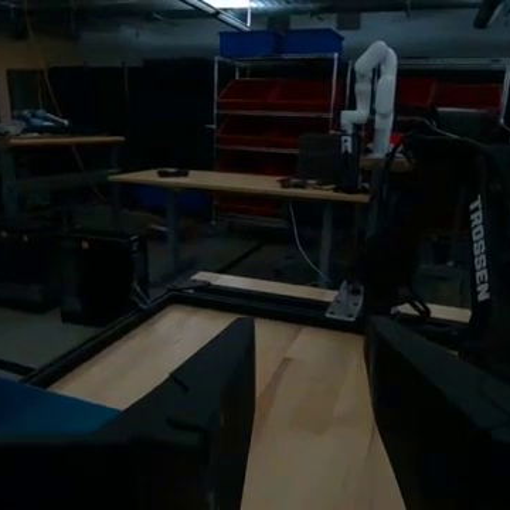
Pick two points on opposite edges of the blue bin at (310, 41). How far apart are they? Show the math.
Actual size ≈ 49.3 cm
Edges: (282, 41), (343, 41)
Size in pixels = 343 − 282 = 61 px
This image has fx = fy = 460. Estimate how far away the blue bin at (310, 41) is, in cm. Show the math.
Distance = focal length × actual size / size in pixels = 460 × 49.3 / 61 = 371.8 cm
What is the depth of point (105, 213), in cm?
372.8
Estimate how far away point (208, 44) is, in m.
4.511
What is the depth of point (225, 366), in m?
0.079
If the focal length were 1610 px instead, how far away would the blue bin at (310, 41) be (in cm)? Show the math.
Distance = focal length × actual size / size in pixels = 1610 × 49.3 / 61 = 1301.2 cm
